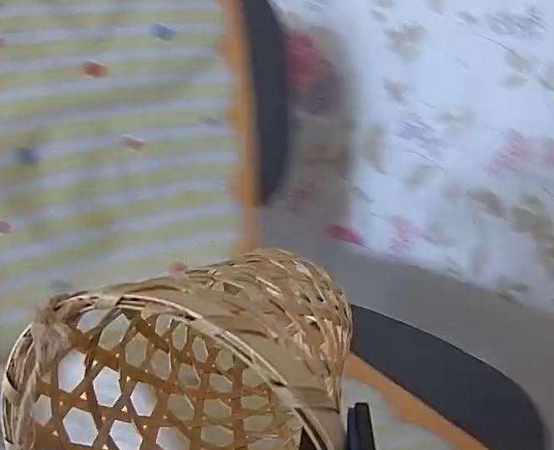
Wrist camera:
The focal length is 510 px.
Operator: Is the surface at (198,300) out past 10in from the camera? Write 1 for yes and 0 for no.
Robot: 0
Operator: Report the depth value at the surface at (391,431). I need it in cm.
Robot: approx. 34.0cm
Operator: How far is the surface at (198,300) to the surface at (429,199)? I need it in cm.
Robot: approx. 64.2cm
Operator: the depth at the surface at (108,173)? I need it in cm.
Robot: approx. 44.6cm
